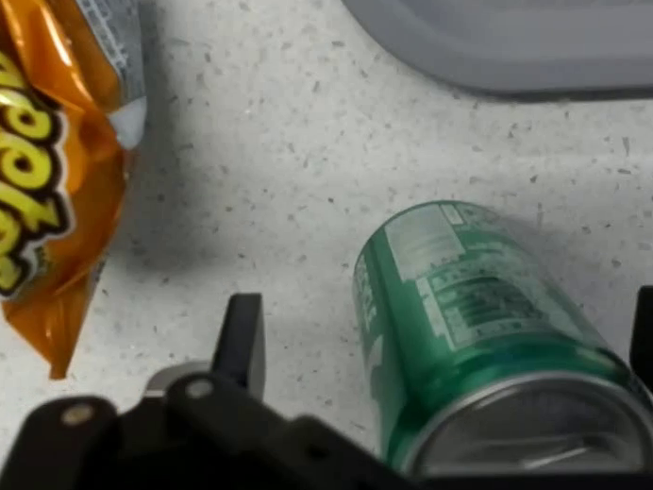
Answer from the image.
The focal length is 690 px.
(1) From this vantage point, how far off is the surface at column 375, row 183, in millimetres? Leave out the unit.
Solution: 217
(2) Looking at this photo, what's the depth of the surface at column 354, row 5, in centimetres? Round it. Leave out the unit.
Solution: 18
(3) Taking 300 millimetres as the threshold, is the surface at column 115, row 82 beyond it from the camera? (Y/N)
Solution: N
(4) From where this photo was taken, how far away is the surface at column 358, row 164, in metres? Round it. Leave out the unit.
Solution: 0.21
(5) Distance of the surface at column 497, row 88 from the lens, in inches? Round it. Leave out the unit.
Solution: 8
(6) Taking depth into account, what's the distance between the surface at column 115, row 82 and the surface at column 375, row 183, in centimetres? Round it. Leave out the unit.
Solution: 9
